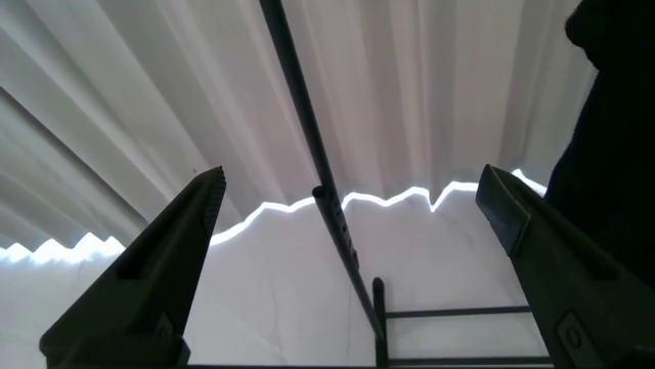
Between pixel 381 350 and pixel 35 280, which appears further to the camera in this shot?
pixel 35 280

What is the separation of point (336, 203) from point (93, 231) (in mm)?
1286

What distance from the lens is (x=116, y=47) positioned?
0.86m

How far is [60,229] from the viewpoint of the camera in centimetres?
141.3

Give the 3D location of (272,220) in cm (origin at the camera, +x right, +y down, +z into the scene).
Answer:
(-21.6, 14.9, 140.3)

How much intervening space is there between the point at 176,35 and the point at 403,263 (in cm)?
99.7

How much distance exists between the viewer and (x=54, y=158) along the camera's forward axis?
1.09m

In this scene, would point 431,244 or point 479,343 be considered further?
point 431,244

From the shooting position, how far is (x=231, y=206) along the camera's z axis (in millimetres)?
1340

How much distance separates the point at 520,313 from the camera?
999mm

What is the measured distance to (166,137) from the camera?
1.07m

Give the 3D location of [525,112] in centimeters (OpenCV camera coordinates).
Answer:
(63.1, -22.9, 104.0)

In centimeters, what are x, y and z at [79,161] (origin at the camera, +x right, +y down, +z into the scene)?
(-82.5, -8.1, 111.6)

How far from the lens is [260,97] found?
1.04 meters

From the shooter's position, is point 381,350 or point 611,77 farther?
point 381,350

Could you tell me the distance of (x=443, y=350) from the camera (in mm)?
981

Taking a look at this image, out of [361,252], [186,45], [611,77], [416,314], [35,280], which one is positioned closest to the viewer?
[611,77]

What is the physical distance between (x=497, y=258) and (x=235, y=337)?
0.93 meters

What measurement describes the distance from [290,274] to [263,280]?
10.5 centimetres

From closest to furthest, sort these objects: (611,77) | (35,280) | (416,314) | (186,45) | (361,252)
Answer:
(611,77) → (186,45) → (416,314) → (361,252) → (35,280)

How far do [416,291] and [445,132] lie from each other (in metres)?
0.54

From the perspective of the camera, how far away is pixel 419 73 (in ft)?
3.17

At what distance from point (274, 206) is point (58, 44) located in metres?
0.86
